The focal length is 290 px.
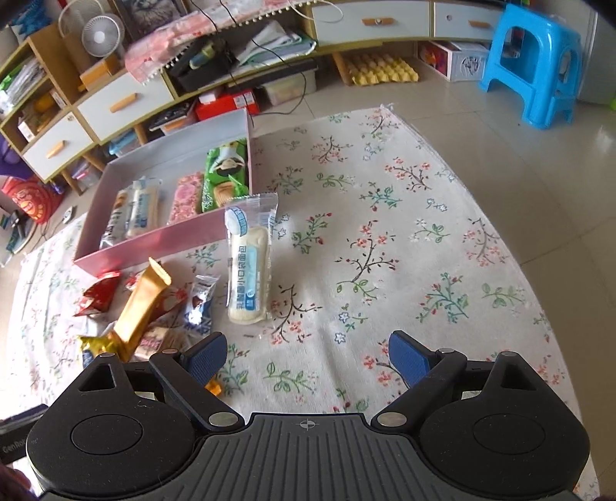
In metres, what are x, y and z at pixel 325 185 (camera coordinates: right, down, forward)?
(0.018, -0.090, 0.313)

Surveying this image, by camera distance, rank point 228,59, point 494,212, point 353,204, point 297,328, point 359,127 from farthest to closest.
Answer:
1. point 228,59
2. point 494,212
3. point 359,127
4. point 353,204
5. point 297,328

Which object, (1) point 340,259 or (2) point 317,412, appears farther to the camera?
(1) point 340,259

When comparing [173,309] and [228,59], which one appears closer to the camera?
[173,309]

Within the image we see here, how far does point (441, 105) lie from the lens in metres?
0.86

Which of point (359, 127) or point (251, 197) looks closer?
point (251, 197)

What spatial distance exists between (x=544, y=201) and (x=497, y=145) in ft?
0.82

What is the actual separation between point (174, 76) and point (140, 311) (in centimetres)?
91.6

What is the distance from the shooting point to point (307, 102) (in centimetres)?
96.4

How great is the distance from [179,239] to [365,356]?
0.22m

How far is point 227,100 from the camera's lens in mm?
902

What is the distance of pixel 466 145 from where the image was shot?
754 mm

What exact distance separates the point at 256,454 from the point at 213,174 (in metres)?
0.30

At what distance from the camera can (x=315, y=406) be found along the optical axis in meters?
0.20

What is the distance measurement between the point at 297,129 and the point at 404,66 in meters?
1.00

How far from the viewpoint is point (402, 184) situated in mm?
296

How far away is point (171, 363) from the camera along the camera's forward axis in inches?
3.14

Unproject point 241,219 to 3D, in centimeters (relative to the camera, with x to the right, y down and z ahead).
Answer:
(-6.0, -4.1, 25.0)

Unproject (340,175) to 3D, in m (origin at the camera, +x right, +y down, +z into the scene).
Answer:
(0.037, -0.104, 0.317)

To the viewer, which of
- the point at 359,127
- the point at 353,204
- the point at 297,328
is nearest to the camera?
the point at 297,328

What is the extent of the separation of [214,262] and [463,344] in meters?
0.25

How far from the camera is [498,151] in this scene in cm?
72.4

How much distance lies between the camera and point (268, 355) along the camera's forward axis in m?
0.23
